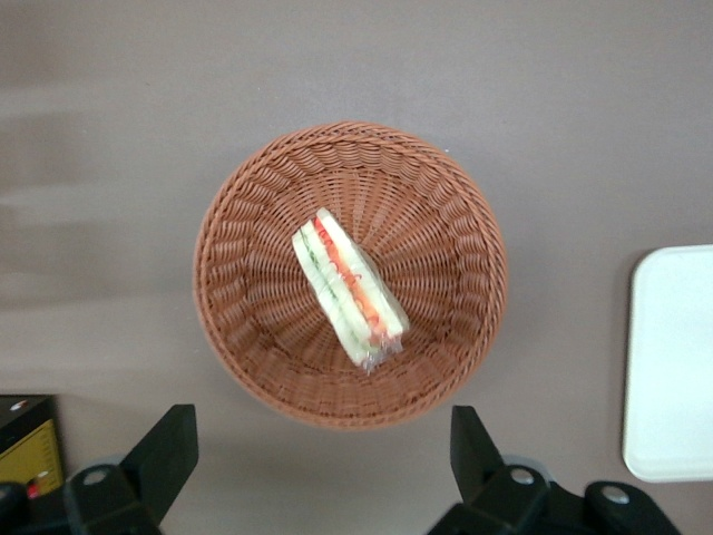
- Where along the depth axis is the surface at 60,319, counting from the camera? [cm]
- 47.6 centimetres.
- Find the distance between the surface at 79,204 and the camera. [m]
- 0.450 metres.
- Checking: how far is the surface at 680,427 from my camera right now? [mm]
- 477 millimetres.
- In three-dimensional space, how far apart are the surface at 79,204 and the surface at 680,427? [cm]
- 69.4 centimetres.
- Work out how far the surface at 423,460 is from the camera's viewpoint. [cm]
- 49.8 centimetres.
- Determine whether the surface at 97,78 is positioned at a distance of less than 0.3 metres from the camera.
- No.
